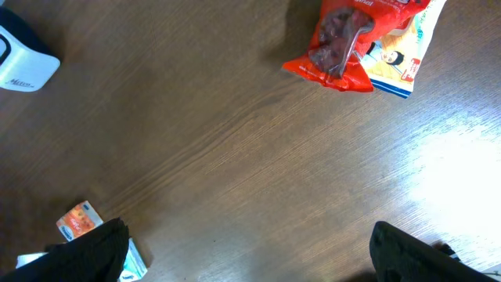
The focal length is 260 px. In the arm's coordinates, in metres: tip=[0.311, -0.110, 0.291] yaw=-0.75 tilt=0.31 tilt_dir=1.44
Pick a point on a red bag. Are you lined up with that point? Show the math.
Red bag: pixel (357, 20)
Going straight down, the gripper lands at: (286, 130)
Gap right in the picture ≈ 0.074 m
Gap up in the picture ≈ 0.128 m
Picture right, in the arm's axes = (cos(yaw), sin(yaw)) = (cos(-0.75), sin(-0.75)) = (0.732, -0.682)
Picture up, in the arm's axes = (-sin(yaw), cos(yaw)) = (0.682, 0.732)
Move = gap right · picture right + gap up · picture up = 0.074 · (0.732, -0.682) + 0.128 · (0.682, 0.732) = (0.141, 0.043) m
New position = tip + move = (0.311, -0.110) + (0.141, 0.043) = (0.452, -0.067) m
Length of the move = √(0.141² + 0.043²) = 0.147 m
Lined up (within 0.02 m)? 0.147 ≥ 0.02, so no
